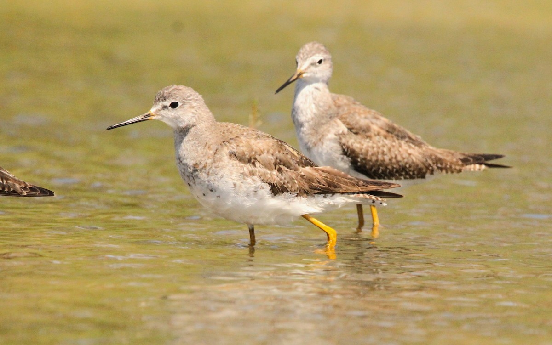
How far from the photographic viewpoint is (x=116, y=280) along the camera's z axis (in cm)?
1019

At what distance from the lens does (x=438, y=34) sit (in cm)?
3316

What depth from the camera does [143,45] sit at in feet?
92.7

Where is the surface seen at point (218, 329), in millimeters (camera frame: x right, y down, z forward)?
(-598, 1624, 8703)

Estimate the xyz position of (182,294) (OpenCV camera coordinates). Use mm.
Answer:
(-1086, 1427, 9805)

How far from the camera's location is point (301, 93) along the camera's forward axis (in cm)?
1568

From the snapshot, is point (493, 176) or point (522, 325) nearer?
point (522, 325)

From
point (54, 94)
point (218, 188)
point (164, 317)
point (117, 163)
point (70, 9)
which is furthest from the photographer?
point (70, 9)

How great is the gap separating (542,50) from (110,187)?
2046 centimetres

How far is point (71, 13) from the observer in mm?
31609

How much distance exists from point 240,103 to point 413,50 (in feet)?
31.3

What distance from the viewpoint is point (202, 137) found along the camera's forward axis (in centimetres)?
1207

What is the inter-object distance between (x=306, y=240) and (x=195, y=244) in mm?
1896

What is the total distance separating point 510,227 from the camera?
1443 cm

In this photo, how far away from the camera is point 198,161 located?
11695mm

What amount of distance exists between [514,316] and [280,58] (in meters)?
19.6

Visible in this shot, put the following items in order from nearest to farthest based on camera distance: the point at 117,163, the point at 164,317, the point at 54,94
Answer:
the point at 164,317, the point at 117,163, the point at 54,94

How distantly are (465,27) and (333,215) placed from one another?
21.1m

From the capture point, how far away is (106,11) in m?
32.3

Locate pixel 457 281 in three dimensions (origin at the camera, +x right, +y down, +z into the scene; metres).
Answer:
(2.36, 1.42, 10.95)

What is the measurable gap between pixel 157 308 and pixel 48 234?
3717 millimetres

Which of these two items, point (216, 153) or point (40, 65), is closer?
point (216, 153)
